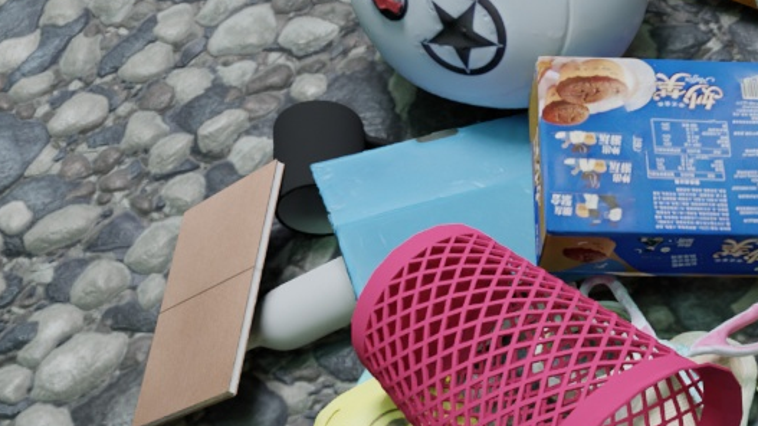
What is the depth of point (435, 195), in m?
1.014
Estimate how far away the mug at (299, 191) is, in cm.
112.4
